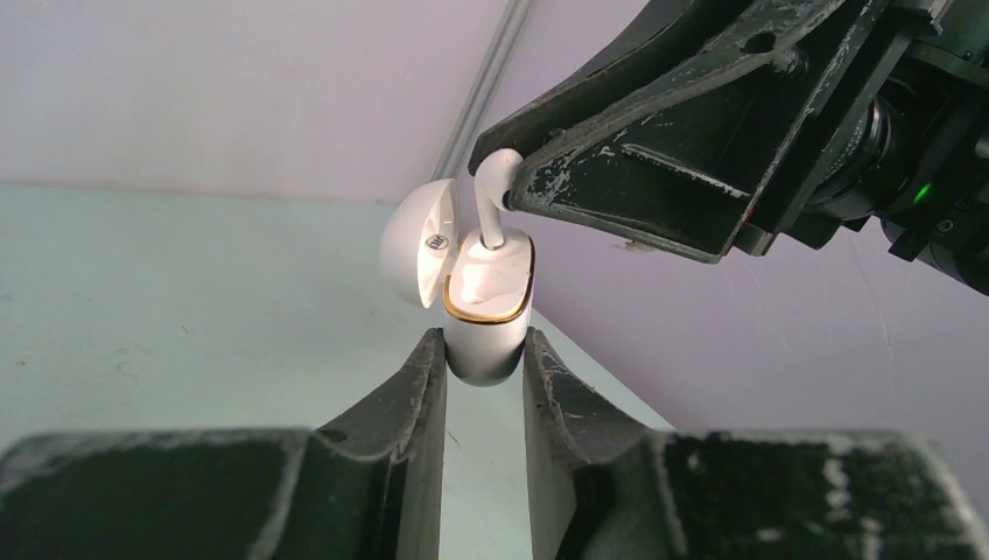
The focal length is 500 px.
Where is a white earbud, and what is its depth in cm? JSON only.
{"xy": [499, 166], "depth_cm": 13.6}
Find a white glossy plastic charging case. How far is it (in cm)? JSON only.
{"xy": [482, 274], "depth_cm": 13.3}
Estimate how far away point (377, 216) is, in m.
0.80
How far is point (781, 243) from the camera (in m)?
0.61
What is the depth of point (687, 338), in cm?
68.6
